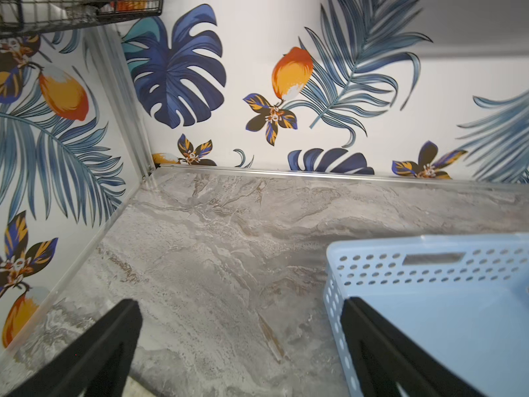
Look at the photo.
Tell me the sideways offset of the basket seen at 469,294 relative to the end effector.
Right by 11.3 in.
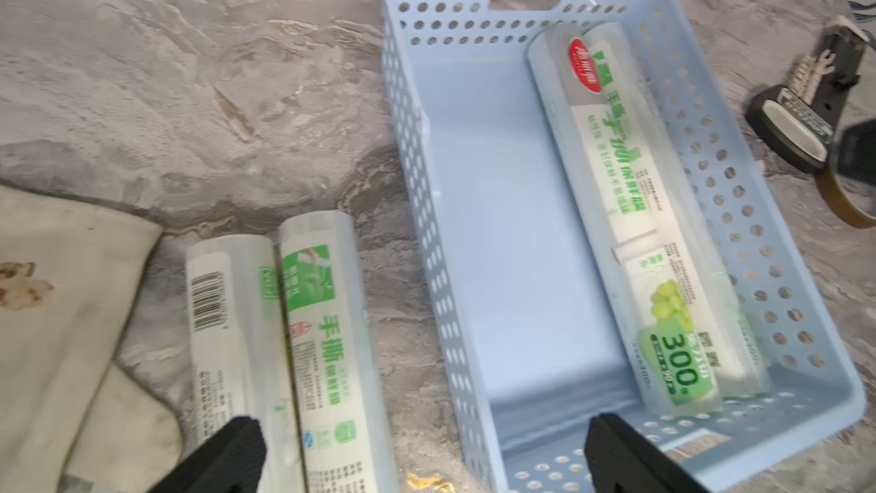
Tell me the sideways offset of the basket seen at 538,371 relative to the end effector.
Right by 3.3 in.
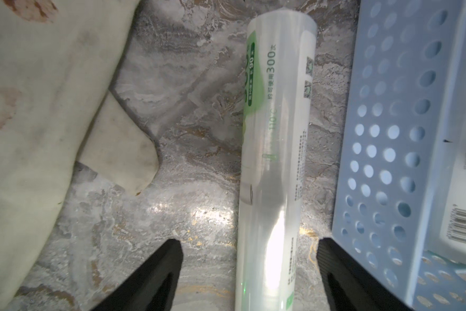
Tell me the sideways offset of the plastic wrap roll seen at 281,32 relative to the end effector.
Right by 0.7 in.
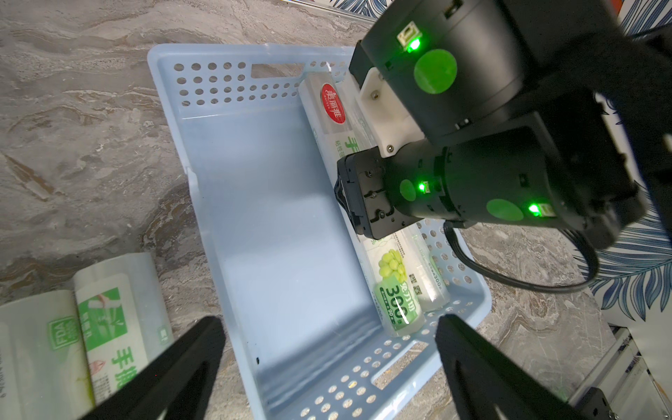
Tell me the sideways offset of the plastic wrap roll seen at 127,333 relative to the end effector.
Left by 5.5 in.
